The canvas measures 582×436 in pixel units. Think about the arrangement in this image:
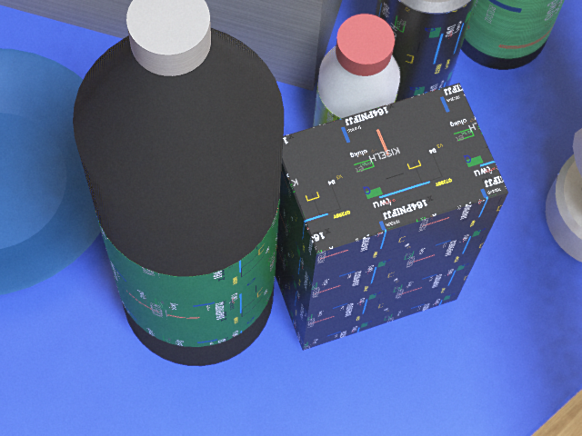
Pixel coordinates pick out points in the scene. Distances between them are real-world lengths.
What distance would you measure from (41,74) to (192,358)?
202 mm

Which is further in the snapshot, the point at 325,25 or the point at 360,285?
the point at 325,25

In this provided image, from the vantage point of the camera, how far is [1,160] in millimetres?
775

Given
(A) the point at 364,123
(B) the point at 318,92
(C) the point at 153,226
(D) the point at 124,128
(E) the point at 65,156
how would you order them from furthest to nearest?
(E) the point at 65,156 > (B) the point at 318,92 > (A) the point at 364,123 > (C) the point at 153,226 > (D) the point at 124,128

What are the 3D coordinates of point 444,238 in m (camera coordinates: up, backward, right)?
(-0.010, -0.636, 0.076)

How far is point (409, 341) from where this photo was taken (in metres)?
0.74

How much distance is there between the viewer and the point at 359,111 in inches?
27.48

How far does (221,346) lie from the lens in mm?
707

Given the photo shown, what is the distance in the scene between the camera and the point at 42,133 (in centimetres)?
78.2

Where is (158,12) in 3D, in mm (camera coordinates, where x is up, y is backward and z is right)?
(74, -464, -48)

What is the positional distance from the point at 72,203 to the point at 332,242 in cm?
22.6

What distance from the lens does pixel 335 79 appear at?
0.69 m

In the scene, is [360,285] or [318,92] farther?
[318,92]

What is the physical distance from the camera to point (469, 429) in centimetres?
72.6

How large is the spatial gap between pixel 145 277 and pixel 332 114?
166 mm

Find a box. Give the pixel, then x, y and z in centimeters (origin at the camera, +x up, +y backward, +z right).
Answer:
[383, 213], at (0.2, -59.8, 4.3)

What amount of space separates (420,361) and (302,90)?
7.37 inches

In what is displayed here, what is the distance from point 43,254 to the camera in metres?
0.74
